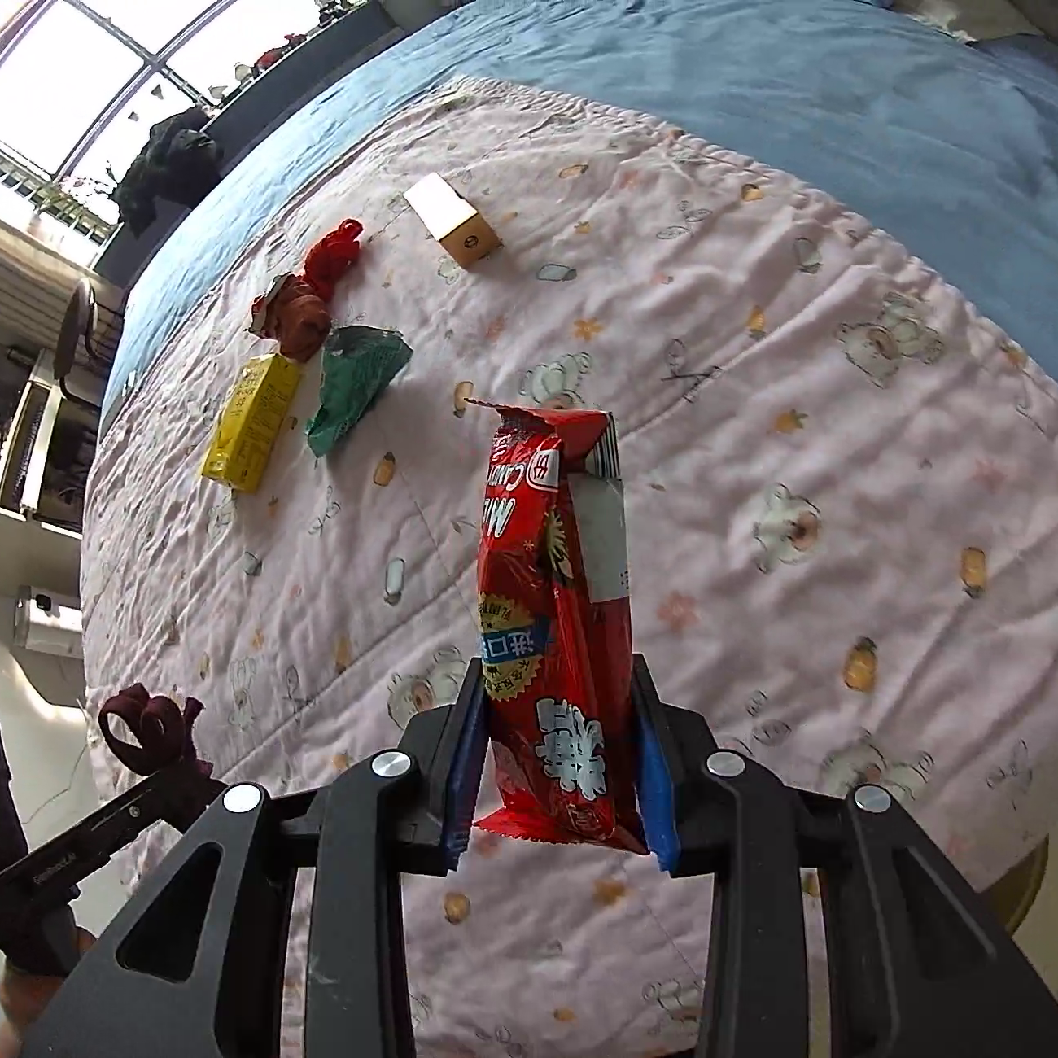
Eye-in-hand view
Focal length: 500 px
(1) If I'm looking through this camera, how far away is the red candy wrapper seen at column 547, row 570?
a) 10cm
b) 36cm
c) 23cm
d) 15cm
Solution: a)
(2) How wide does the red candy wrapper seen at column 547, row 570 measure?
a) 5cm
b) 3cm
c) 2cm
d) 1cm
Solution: b)
